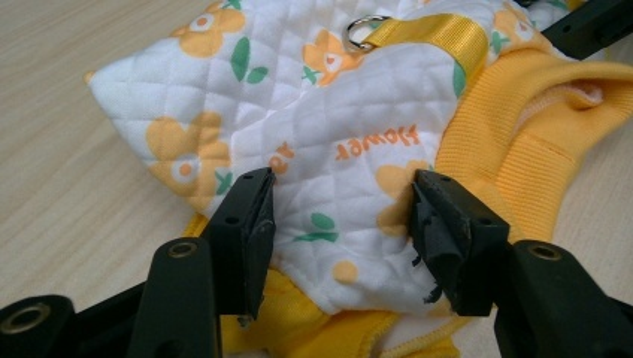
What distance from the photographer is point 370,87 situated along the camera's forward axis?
0.315 feet

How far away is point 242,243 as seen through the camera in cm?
7.0

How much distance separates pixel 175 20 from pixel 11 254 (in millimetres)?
136

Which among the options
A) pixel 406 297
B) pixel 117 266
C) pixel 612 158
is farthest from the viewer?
pixel 612 158

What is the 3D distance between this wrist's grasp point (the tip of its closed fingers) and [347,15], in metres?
0.072

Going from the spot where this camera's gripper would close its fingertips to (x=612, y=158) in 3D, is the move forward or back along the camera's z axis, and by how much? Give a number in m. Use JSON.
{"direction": "forward", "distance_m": 0.030}

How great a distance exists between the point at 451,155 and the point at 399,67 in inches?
1.25

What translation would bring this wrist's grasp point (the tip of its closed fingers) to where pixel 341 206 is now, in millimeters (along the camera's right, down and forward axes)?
(-3, 0, -20)

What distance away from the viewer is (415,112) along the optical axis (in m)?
0.098

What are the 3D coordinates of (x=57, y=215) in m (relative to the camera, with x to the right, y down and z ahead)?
(-0.101, 0.014, 0.125)

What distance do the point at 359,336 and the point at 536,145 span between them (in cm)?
8.4

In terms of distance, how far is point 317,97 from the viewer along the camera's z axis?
0.336 feet

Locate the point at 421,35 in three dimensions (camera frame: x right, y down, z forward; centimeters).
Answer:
(3.4, -4.7, 10.4)

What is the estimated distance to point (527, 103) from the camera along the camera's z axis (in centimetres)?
10.8

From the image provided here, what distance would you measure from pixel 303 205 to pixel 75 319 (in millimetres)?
58

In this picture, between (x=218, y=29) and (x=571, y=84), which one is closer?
(x=218, y=29)

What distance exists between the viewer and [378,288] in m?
0.086

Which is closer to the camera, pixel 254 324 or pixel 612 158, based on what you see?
pixel 254 324

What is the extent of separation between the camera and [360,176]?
9.5 centimetres

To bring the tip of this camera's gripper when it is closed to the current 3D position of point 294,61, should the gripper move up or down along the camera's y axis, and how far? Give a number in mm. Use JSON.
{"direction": "up", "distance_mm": 48}

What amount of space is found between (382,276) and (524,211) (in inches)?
2.11

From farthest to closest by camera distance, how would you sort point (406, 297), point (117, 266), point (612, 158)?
point (612, 158) → point (117, 266) → point (406, 297)

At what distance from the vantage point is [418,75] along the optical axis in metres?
0.096

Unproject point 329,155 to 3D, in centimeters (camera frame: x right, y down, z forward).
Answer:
(0.4, -0.7, 9.7)

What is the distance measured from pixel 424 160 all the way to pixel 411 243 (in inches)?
1.00

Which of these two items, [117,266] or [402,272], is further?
[117,266]

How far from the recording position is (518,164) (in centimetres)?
10.6
